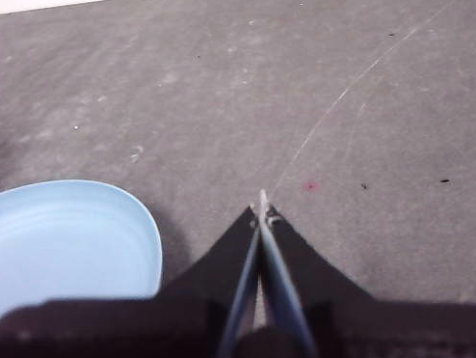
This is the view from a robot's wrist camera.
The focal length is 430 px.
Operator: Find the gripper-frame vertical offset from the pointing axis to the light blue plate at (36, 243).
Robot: Down: 106 millimeters.
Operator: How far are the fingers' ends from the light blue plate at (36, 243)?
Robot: About 229 millimeters.
